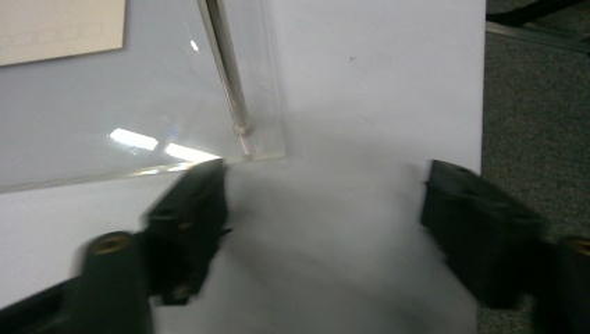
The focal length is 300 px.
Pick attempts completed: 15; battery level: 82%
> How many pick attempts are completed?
15 pick attempts are completed.
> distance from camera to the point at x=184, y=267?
about 2.6 inches
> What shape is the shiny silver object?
long and thin, like a rod
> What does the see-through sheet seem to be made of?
clear plastic or glass
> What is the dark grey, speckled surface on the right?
a carpeted floor
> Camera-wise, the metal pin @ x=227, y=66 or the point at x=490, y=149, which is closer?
the metal pin @ x=227, y=66
